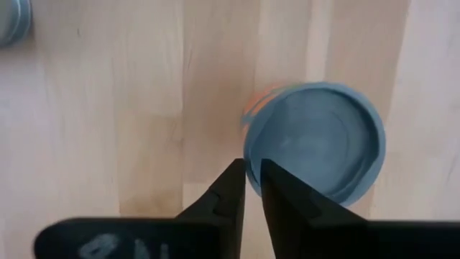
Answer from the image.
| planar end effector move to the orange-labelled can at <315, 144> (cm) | 3.5 to the right, 0.4 up |
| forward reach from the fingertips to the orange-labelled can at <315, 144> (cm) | 2.0 |
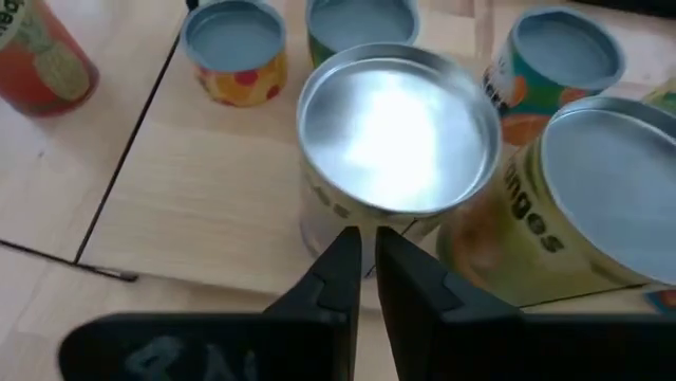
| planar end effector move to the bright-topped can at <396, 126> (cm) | 0.9 to the right, 3.5 up |
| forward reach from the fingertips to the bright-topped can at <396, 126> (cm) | 1.9 |
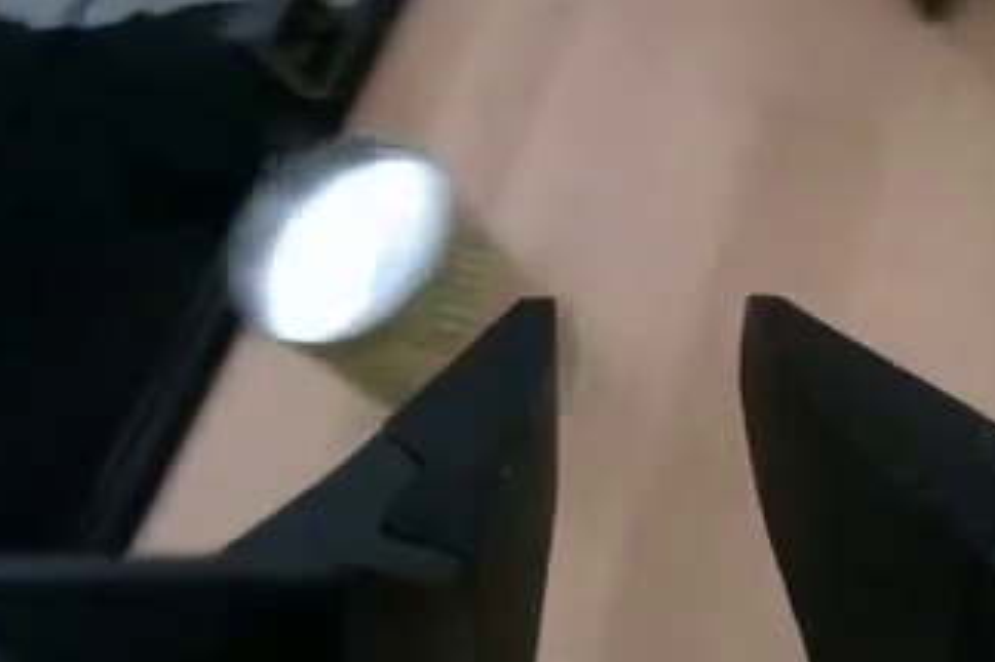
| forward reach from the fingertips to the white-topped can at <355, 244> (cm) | 16.3 |
